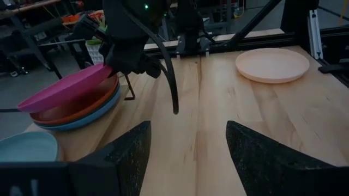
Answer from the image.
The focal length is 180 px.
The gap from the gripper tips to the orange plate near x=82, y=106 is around 0.311 metres.
